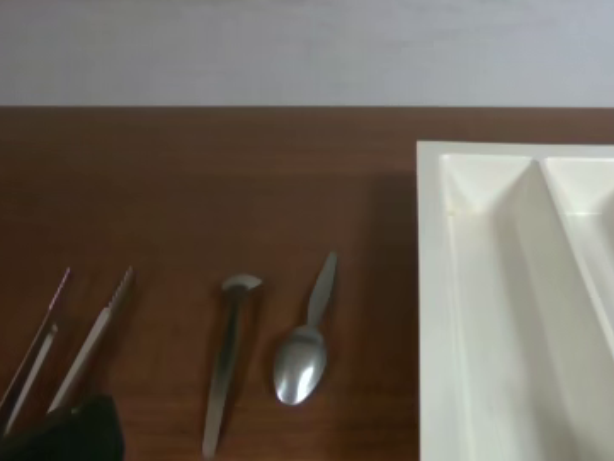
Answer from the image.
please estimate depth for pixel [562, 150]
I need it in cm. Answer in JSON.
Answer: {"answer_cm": 40.5}
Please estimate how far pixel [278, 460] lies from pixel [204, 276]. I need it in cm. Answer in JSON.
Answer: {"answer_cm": 15.4}
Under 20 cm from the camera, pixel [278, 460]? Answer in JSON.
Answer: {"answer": false}
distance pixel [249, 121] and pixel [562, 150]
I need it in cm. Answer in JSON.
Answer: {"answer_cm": 32.5}
